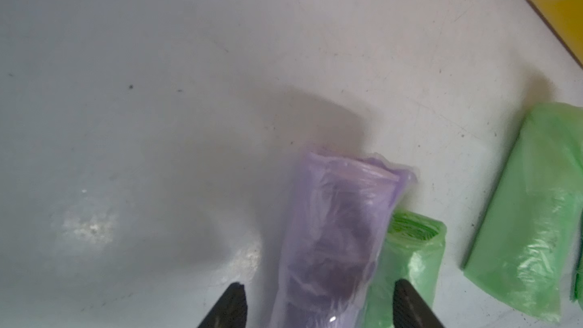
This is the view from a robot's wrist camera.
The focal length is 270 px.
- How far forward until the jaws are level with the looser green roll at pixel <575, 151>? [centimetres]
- 6.2 centimetres
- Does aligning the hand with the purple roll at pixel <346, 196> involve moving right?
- Yep
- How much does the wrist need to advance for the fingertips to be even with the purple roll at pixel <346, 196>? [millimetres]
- 15 millimetres
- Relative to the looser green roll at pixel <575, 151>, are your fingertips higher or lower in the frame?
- Lower
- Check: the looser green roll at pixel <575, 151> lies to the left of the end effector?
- Nope
